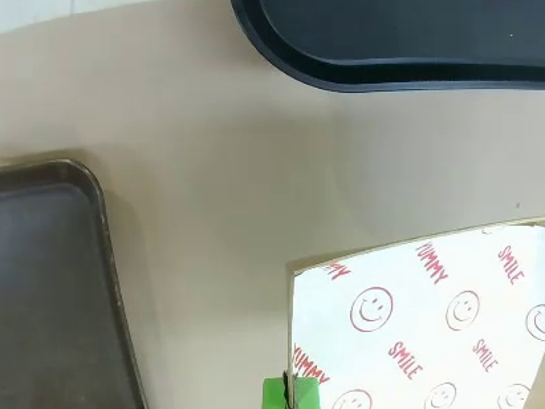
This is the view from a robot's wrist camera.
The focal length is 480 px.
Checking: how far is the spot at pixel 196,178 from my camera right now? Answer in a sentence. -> I'd estimate 35.3 centimetres.
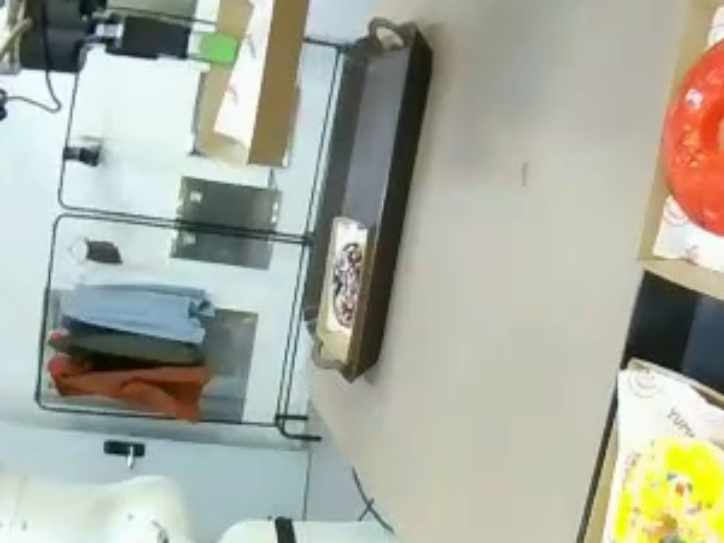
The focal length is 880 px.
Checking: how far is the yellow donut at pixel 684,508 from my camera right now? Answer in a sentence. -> I'd estimate 35.0 centimetres.
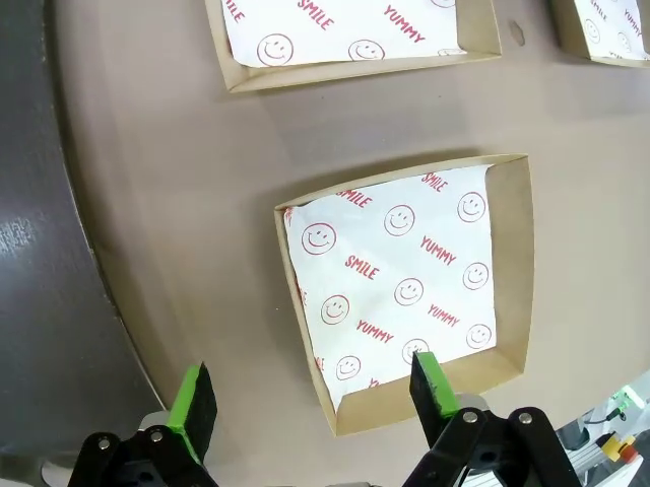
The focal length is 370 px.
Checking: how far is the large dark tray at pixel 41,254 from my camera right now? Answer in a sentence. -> I'd estimate 17.4 centimetres.
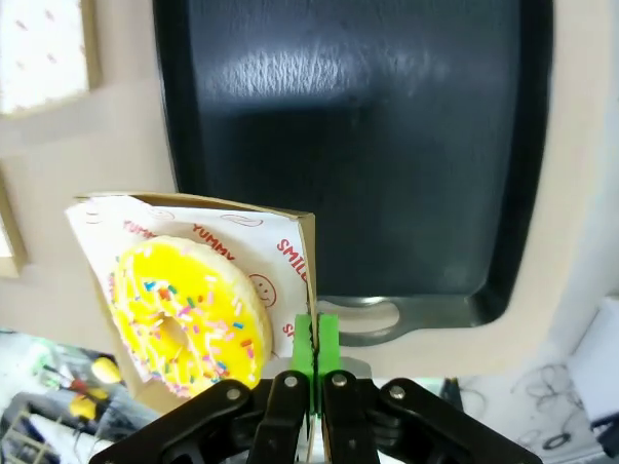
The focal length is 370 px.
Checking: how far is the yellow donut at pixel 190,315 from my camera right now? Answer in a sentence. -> I'd estimate 14.8 centimetres.
